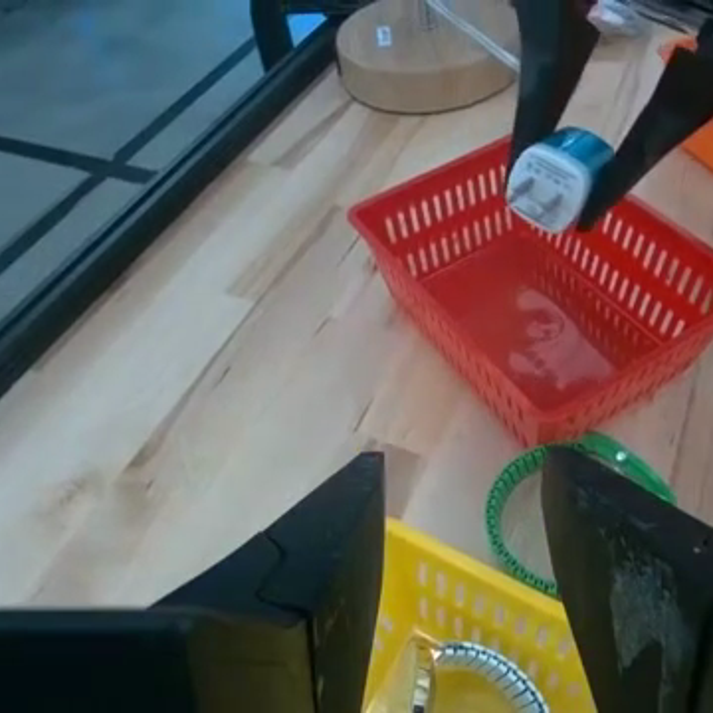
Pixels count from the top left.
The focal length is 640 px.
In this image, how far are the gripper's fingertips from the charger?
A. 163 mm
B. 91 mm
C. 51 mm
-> A.
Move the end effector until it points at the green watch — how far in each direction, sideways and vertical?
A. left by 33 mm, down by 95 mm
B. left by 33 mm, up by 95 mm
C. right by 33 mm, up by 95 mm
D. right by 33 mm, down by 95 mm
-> D.
